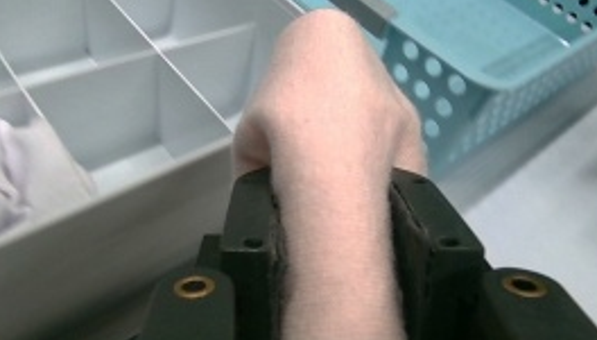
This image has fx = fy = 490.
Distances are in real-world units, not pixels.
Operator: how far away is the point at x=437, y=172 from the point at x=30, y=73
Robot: 238 mm
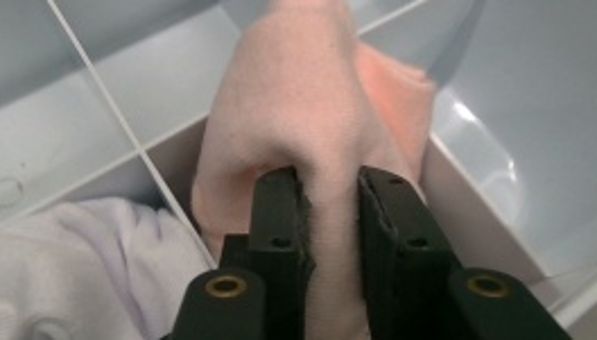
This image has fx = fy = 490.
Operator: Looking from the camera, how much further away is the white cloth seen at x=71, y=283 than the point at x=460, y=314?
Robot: 30 mm
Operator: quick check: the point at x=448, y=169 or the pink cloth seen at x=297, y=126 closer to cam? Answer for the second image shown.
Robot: The pink cloth seen at x=297, y=126
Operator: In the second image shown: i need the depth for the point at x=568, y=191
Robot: 160 mm
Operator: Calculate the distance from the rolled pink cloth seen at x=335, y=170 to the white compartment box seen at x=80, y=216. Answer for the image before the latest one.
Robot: 86 mm
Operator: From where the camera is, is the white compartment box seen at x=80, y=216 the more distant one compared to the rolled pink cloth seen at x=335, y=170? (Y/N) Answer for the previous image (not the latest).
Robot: Y
